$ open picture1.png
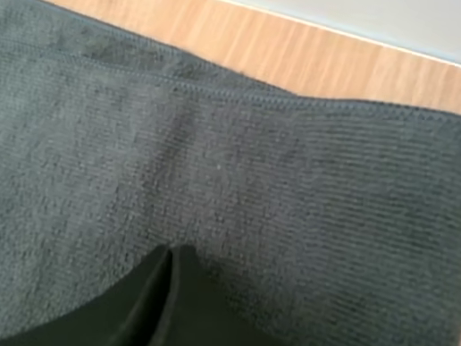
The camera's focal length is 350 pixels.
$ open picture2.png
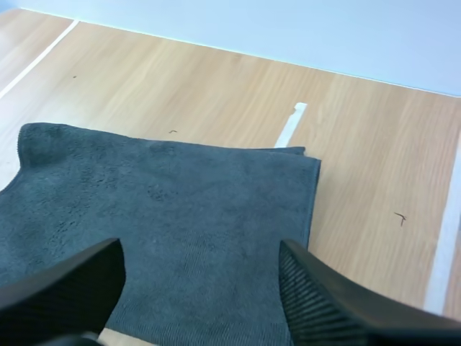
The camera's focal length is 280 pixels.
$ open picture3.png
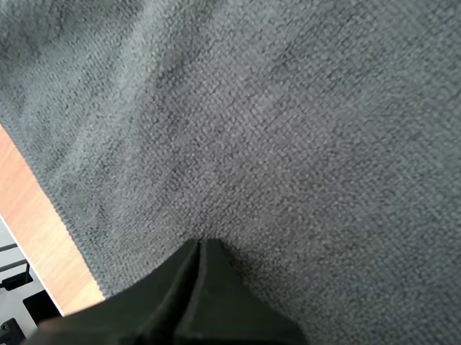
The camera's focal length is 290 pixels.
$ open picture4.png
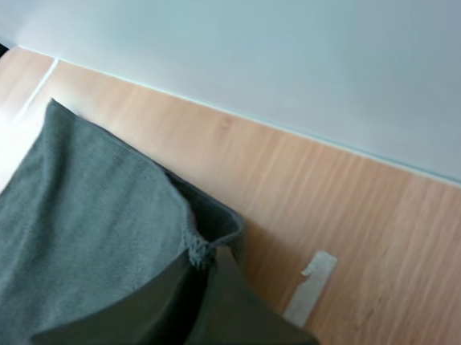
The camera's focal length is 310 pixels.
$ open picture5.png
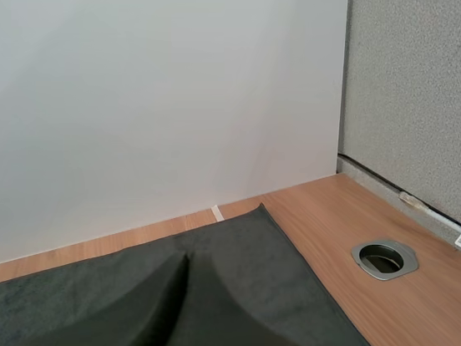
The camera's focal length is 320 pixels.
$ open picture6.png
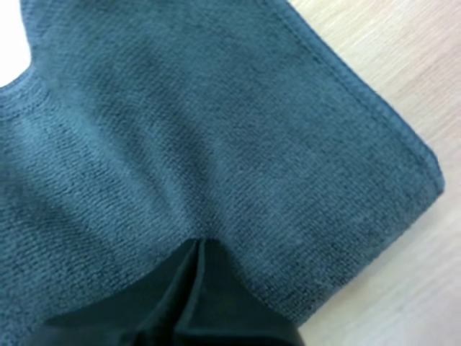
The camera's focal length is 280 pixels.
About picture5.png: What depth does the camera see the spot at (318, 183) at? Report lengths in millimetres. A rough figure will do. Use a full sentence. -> The camera is separated from the spot at (318, 183) by 618 mm.
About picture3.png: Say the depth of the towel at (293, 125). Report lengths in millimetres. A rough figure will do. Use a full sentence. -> Looking through the camera, the towel at (293, 125) is about 100 mm away.
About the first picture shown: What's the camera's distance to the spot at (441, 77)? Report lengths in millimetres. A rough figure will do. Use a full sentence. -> From the lens, the spot at (441, 77) is about 131 mm away.
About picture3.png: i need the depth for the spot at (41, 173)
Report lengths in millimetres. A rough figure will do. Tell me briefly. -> The depth of the spot at (41, 173) is 158 mm.
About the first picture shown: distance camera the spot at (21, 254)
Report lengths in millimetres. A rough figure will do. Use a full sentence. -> Along the camera's viewing axis, the spot at (21, 254) is 122 mm out.
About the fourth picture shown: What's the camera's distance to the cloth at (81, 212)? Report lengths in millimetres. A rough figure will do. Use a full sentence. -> The distance between the lens and the cloth at (81, 212) is 277 mm.
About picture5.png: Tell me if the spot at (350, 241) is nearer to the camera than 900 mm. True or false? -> true
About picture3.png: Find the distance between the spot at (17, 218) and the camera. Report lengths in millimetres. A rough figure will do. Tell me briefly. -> The depth of the spot at (17, 218) is 168 mm.
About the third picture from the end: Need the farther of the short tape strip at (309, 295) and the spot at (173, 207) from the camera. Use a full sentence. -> Checking the short tape strip at (309, 295) against the spot at (173, 207), the farther from the camera turns out to be the spot at (173, 207).
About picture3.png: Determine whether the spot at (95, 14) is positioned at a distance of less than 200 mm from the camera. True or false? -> true
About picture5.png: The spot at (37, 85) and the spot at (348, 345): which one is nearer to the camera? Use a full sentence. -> Between the spot at (37, 85) and the spot at (348, 345), the one that comes first in depth is the spot at (348, 345).
